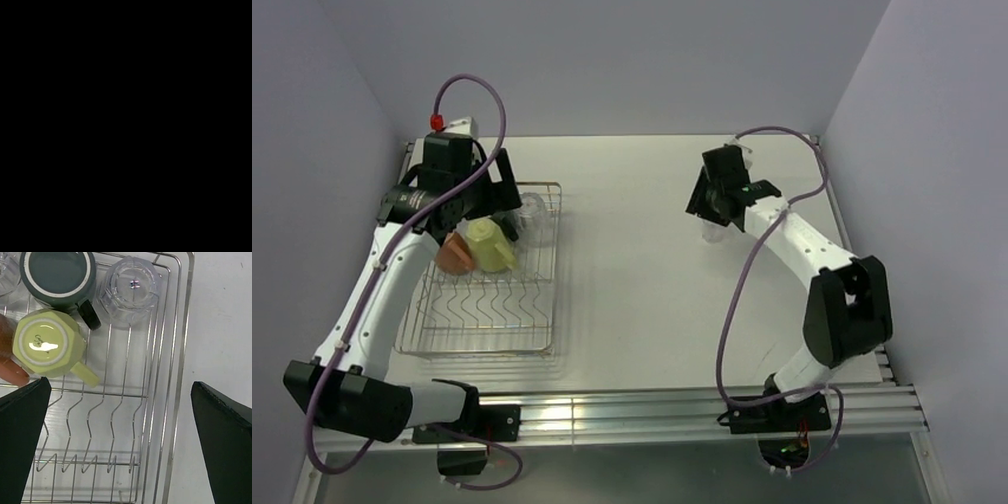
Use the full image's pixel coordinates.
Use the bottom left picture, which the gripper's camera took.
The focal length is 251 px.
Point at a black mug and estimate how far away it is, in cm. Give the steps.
Position in the image: (57, 268)
Edge pixels: (24, 283), (95, 278)
Apparent span = √((95 − 24)² + (283 − 278)²) = 71 px
Real span ≈ 7.7 cm
Depth = focal length × real span / apparent span = 251 × 7.7 / 71 = 27.2 cm
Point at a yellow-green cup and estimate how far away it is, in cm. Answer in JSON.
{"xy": [49, 343], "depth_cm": 24.8}
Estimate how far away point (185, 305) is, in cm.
31.8
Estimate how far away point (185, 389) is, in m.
0.427
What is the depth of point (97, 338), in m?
0.396
